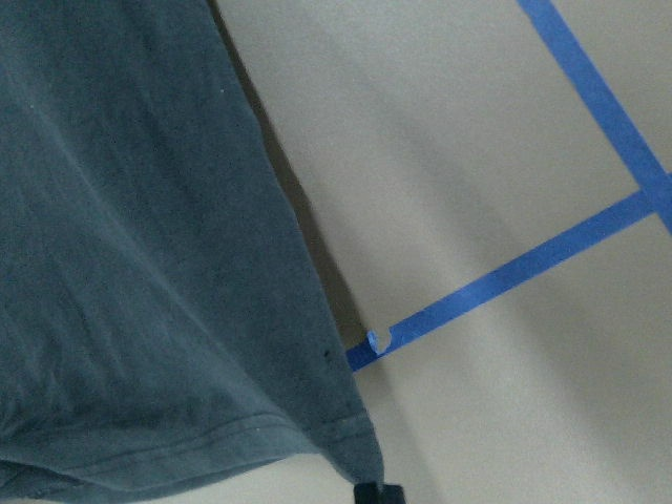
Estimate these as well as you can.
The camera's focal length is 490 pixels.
point (621,40) camera depth: 0.184m
measured distance point (465,122) to point (37,142): 0.201m
point (465,122) range from camera: 0.202m
point (37,142) distance from lens: 0.234m
